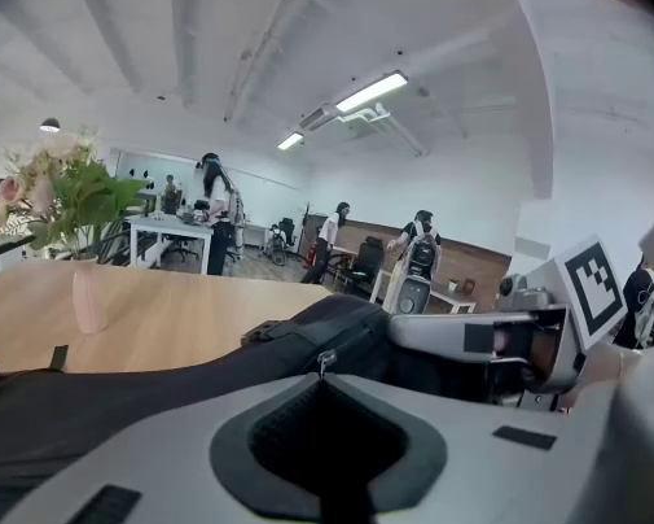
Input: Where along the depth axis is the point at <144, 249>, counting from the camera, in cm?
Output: 209.1 cm.
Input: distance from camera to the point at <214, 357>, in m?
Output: 0.271 m.
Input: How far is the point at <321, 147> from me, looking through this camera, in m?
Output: 4.758 m.
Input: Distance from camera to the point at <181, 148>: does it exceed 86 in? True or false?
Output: True.
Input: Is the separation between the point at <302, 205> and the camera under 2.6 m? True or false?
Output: False.
